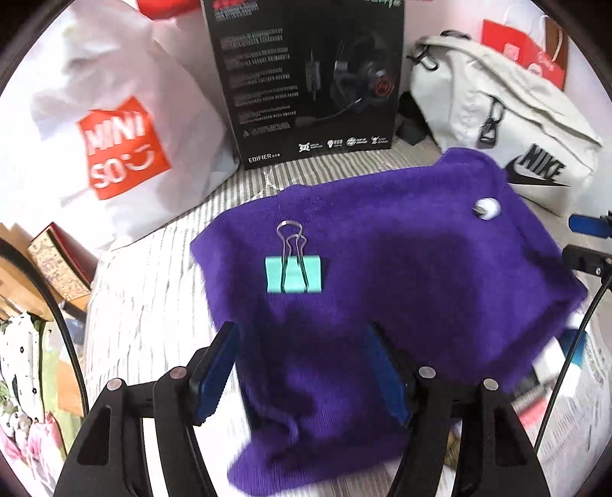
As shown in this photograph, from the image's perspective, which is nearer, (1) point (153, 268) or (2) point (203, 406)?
(2) point (203, 406)

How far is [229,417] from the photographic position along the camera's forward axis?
137 mm

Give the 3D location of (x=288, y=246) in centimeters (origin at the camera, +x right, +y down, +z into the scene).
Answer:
(-1.2, -1.7, 20.2)

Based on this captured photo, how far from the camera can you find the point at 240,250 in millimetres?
183

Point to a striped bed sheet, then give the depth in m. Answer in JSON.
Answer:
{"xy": [152, 298], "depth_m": 0.196}

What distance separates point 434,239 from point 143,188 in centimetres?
28.0

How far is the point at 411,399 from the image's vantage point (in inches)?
2.49

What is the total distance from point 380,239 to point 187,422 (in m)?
0.195

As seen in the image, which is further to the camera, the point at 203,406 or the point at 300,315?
the point at 300,315

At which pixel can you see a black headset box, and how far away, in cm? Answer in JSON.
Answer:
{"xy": [306, 77], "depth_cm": 19.1}

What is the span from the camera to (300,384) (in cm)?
14.5

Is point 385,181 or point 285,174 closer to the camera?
point 385,181

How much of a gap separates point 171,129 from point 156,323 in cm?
17.3

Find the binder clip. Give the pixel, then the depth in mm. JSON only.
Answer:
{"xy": [293, 273], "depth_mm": 175}

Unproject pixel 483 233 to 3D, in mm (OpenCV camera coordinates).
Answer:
(194, -34, 195)

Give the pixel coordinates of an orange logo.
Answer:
[114,145]

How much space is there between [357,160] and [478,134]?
0.170 m

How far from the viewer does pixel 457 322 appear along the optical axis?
154 millimetres

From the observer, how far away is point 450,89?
0.192 m

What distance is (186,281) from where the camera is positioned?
0.204m

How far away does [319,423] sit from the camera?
0.129 metres

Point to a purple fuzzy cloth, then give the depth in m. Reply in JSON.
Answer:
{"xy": [382, 267], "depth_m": 0.187}
